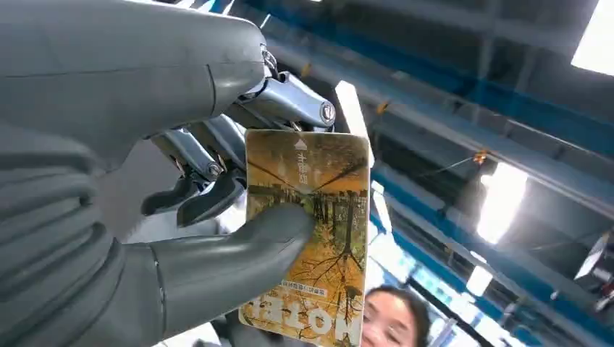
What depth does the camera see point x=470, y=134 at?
215.8 cm.

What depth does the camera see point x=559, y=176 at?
182.5 cm.

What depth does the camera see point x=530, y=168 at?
190.2 cm.

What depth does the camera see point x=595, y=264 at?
155.6 cm.

